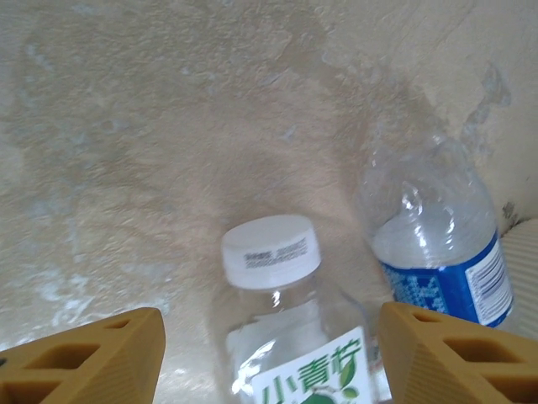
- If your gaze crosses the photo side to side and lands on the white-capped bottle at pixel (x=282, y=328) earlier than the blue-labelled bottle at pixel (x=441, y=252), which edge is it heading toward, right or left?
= right
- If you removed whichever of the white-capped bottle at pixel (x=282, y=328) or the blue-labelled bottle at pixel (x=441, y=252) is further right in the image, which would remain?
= the white-capped bottle
